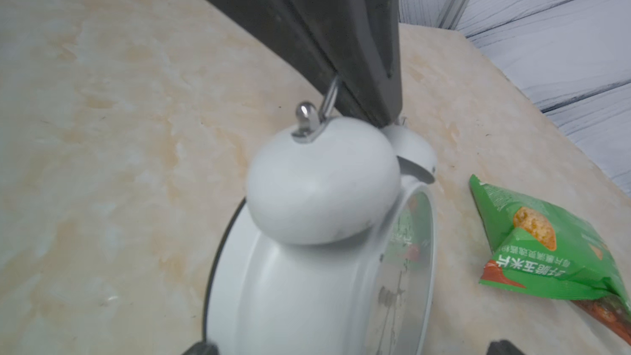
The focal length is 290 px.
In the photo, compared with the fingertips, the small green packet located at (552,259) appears higher.
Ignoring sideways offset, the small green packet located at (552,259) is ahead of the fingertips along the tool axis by 0.090 metres.
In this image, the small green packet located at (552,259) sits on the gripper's right.
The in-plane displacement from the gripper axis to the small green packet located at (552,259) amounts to 0.135 metres to the right and 0.043 metres down.
